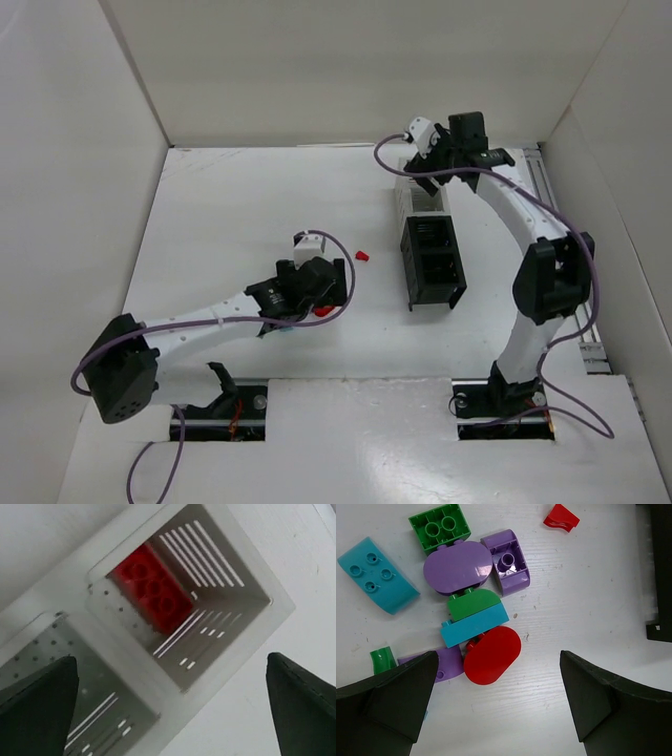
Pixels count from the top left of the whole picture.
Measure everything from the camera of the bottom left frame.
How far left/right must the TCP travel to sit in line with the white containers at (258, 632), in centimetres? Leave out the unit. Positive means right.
4.8

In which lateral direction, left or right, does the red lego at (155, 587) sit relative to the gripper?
left

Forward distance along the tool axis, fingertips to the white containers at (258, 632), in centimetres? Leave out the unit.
5.0

